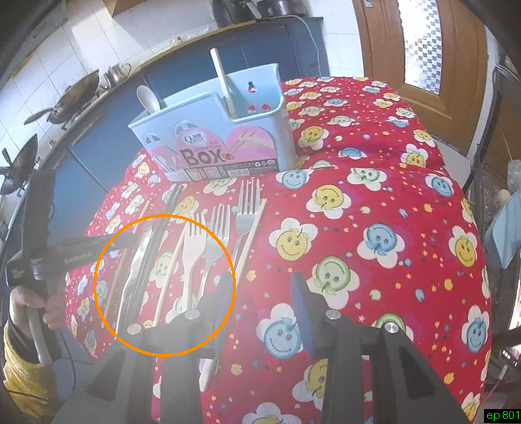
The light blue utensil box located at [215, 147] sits 19.9 centimetres from the camera.
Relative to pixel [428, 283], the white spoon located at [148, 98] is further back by 9.5 centimetres.
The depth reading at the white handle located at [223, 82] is 17.8 centimetres.
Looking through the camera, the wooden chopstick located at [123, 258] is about 21.6 centimetres away.
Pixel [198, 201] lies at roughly 22.3 centimetres from the camera.
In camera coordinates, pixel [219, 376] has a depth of 11.5 centimetres.
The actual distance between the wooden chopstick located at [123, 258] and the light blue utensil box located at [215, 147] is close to 18.4 centimetres.
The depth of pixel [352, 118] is 23.2 centimetres.
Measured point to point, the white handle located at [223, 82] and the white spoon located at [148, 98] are 11.6 centimetres apart.
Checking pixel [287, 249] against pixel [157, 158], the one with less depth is pixel [287, 249].
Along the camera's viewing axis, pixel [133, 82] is 47.0 centimetres out.
